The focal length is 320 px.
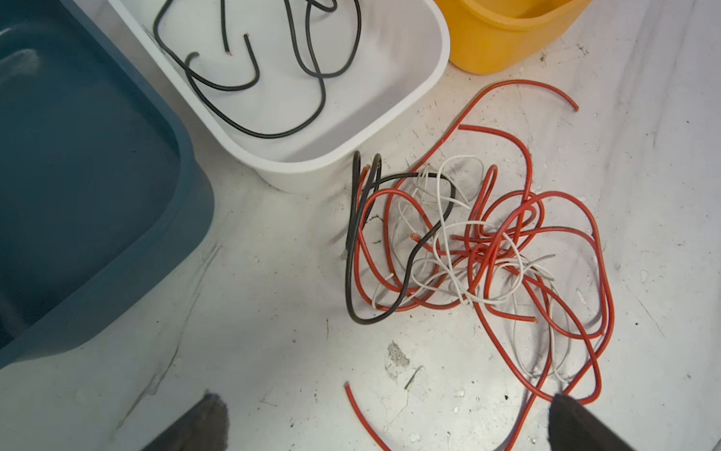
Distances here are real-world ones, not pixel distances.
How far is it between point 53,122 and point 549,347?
380 mm

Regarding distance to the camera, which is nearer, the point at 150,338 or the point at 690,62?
the point at 150,338

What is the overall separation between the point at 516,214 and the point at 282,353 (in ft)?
0.566

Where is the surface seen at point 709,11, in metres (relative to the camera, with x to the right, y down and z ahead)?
(0.372, -0.213, 0.311)

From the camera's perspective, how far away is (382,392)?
211mm

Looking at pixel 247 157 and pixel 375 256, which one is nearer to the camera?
pixel 247 157

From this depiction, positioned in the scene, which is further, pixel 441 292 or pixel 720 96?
pixel 720 96

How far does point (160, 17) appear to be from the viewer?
0.906ft

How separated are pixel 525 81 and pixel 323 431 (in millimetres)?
296

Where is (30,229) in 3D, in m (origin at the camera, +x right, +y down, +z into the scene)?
(-0.213, 0.003, 0.232)

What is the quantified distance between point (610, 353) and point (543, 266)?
74 millimetres

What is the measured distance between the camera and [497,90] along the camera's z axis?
0.277 meters

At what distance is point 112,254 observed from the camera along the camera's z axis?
0.229m

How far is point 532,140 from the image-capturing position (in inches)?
10.40

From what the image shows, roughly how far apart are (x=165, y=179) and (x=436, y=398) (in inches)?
9.26

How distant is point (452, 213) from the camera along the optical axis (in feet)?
0.806

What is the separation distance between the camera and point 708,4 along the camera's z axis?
0.313 m

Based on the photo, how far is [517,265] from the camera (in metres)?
0.230

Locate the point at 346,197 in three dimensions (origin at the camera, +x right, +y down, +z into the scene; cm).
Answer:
(-0.9, -2.0, 24.7)

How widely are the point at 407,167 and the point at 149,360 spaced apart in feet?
0.698

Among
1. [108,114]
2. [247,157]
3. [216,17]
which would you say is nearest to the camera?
[247,157]

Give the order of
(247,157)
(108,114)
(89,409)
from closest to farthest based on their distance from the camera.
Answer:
(247,157) → (89,409) → (108,114)

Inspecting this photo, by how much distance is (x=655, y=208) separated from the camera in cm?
25.0
